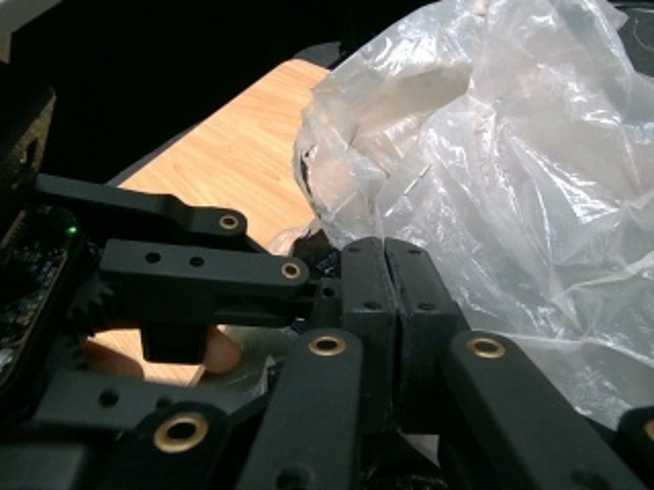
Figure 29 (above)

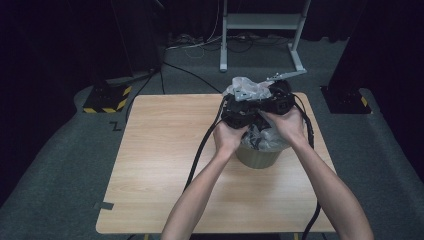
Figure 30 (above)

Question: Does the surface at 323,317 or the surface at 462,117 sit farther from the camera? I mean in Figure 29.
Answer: The surface at 462,117.

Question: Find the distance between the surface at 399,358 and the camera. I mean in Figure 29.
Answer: 8.1 centimetres.

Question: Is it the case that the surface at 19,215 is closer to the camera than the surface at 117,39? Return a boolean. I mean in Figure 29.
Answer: True

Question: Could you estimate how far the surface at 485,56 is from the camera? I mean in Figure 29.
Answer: 14.5 centimetres.

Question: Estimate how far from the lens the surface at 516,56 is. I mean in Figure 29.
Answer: 14.8 centimetres.

